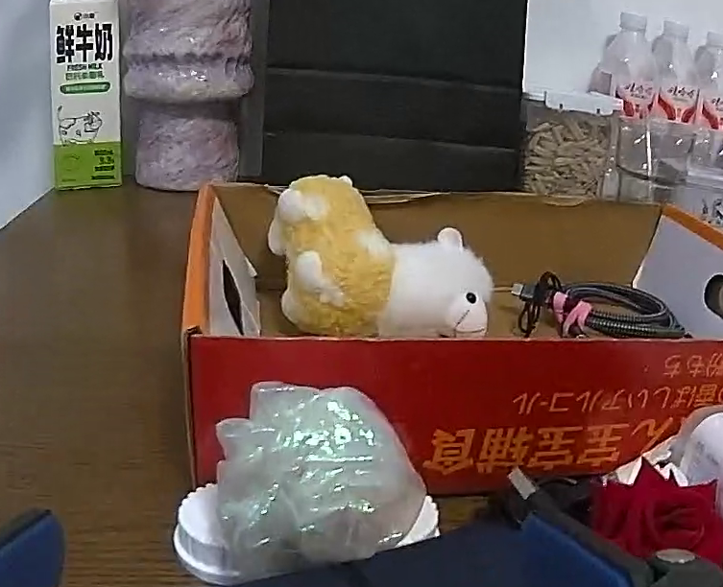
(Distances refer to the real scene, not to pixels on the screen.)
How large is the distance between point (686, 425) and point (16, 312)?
0.38 metres

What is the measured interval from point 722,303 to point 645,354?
20.3 centimetres

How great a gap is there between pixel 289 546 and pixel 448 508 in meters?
0.10

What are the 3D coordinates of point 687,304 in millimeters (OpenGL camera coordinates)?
(224, -5, -456)

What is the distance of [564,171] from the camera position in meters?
0.74

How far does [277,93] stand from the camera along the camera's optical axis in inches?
26.93

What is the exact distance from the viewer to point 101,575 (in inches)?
8.71

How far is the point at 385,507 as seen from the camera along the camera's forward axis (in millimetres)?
201

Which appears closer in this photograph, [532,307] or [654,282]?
[532,307]

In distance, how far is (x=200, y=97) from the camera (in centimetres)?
67.0

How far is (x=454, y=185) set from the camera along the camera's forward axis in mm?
722

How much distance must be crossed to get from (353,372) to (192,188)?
51.0 centimetres

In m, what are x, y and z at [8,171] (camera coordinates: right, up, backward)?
(-0.428, 0.156, -0.795)

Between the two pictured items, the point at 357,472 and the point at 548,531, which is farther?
the point at 357,472

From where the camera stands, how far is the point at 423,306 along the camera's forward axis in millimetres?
393

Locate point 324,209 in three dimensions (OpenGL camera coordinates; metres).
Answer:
(-0.021, 0.047, -0.400)

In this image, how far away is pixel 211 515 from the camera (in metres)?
0.23

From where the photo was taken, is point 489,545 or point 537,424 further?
point 537,424

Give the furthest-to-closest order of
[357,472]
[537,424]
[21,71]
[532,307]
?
[21,71] → [532,307] → [537,424] → [357,472]

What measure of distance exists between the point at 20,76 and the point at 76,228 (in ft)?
1.01

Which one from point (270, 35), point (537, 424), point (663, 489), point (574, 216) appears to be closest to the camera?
point (663, 489)

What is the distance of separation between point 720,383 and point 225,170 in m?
0.56

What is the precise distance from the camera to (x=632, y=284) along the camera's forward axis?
517mm
